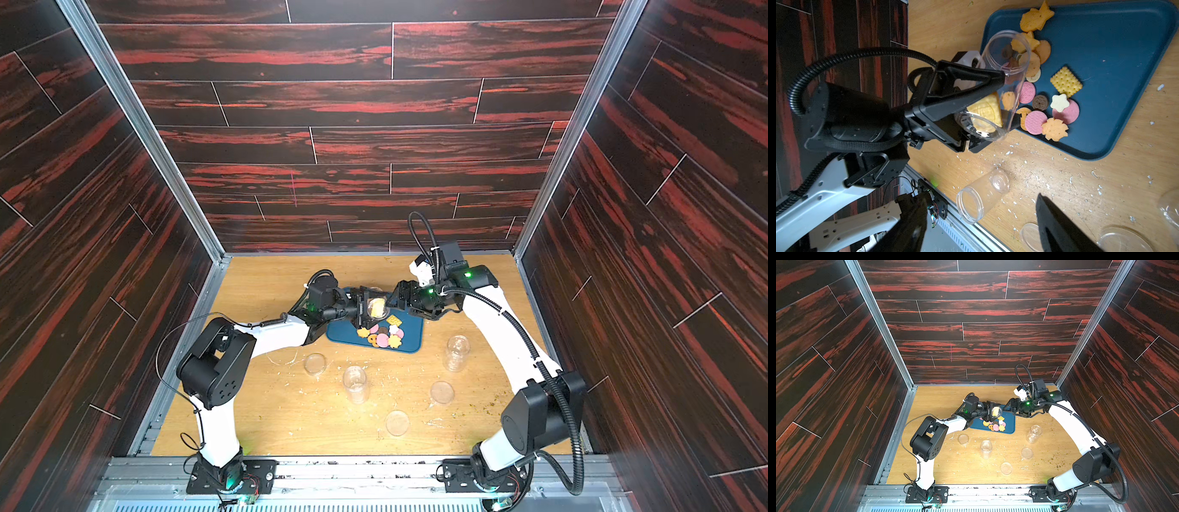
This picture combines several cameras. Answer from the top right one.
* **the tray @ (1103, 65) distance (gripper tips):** 27 cm.
